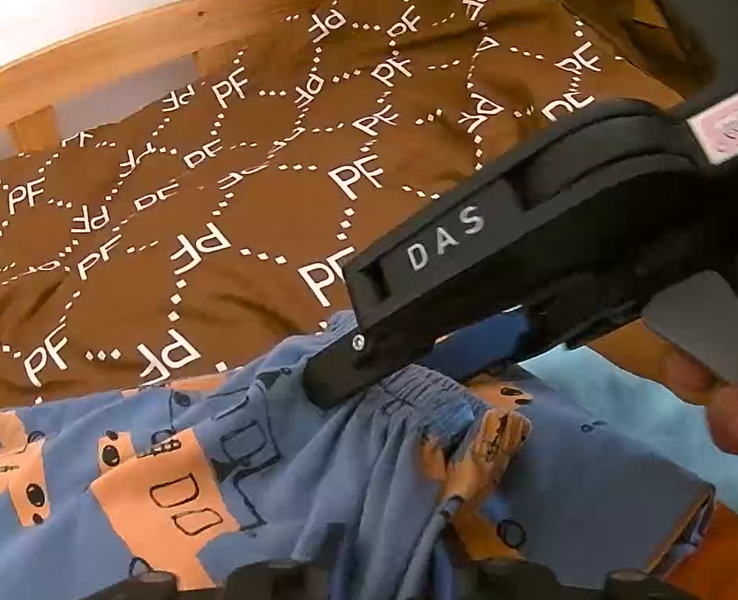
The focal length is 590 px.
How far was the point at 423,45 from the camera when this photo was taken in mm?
435

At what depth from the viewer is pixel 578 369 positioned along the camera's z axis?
9.18 inches

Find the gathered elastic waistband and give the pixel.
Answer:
(431, 402)

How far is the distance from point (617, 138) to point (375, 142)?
276 millimetres

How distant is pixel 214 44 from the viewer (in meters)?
0.525

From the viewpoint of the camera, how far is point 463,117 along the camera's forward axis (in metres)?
0.365

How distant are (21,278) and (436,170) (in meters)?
0.270

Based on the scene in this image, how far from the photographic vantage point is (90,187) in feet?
1.411

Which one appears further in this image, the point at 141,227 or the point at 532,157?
the point at 141,227

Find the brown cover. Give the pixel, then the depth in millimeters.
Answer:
(68,228), 397 millimeters

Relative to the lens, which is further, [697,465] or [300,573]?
[697,465]

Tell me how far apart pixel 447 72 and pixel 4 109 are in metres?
0.388

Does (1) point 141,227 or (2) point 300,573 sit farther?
(1) point 141,227

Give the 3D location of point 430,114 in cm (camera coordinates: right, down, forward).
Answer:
(4.1, -12.8, 38.4)

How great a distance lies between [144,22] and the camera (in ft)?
1.585

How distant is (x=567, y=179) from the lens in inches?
4.24

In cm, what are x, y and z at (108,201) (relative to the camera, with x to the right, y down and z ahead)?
(-20.7, -8.5, 43.1)

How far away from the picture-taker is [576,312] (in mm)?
155

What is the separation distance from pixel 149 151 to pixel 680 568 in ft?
1.533
